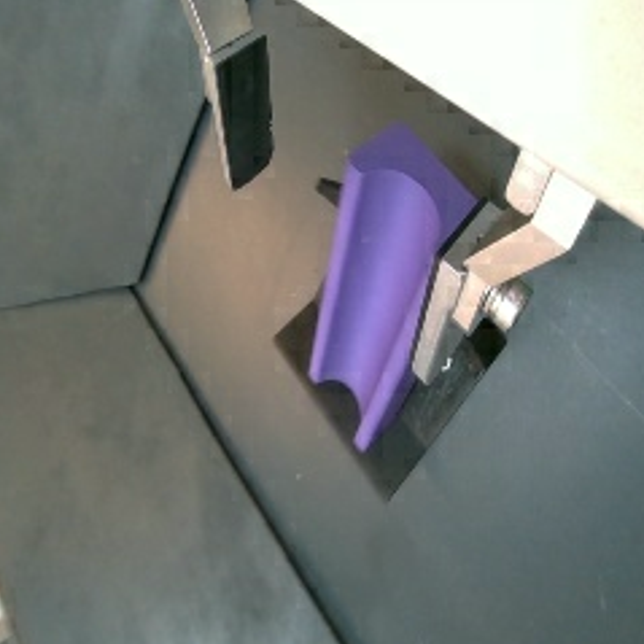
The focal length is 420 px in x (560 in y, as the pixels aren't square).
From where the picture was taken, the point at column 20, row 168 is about 15.0 inches away.
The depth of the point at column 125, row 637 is 13.4 inches.
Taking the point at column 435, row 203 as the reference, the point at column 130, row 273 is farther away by 10.2 inches.
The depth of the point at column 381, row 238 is 8.1 inches.
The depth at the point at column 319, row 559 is 14.1 inches.
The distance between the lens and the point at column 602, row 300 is 9.5 inches.
